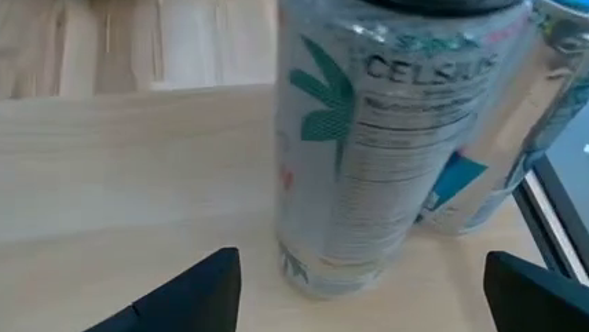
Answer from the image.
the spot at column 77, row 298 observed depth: 20.5 centimeters
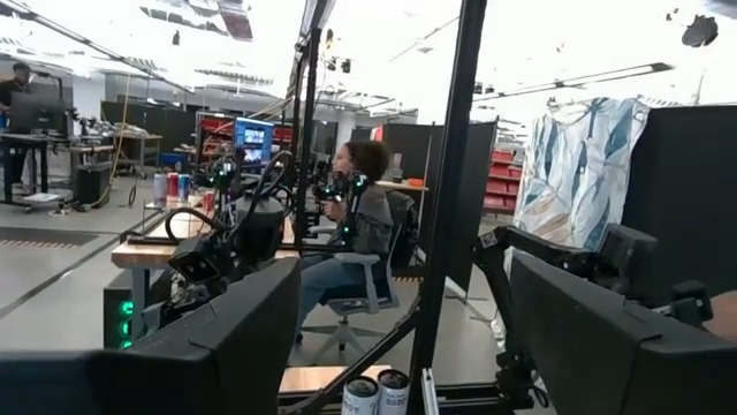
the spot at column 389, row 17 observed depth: 488.5 centimeters
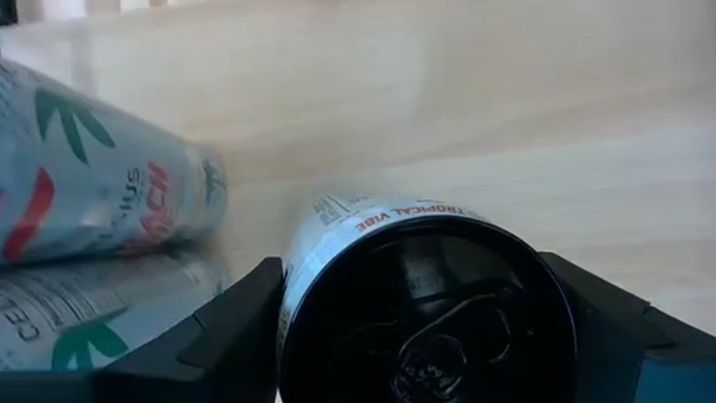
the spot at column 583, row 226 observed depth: 23.8 centimeters
